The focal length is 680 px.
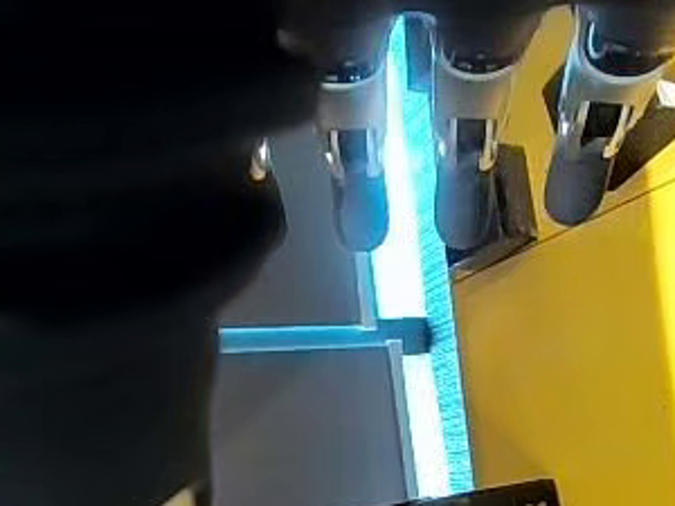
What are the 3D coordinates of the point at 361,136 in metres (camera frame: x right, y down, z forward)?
(0.005, -0.023, 0.143)

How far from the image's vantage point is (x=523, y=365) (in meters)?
0.62

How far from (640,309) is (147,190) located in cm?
52.8

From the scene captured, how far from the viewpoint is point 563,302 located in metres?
0.59

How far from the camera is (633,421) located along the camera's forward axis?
0.51 m

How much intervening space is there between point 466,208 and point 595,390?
0.44 meters

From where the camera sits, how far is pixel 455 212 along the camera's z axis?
0.17m

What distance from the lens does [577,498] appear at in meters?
0.56

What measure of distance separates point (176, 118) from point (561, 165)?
0.408 ft

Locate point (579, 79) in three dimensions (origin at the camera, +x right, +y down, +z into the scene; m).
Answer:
(0.046, -0.033, 0.131)

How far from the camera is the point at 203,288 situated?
6.5 cm

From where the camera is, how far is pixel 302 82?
0.06 metres

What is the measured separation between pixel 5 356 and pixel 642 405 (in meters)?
0.53

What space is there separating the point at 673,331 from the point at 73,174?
0.52 m

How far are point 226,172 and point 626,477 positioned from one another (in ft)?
1.79

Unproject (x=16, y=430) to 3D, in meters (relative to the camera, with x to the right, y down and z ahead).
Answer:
(-0.029, 0.016, 0.064)

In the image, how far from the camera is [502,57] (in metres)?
0.12

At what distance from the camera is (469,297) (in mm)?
732
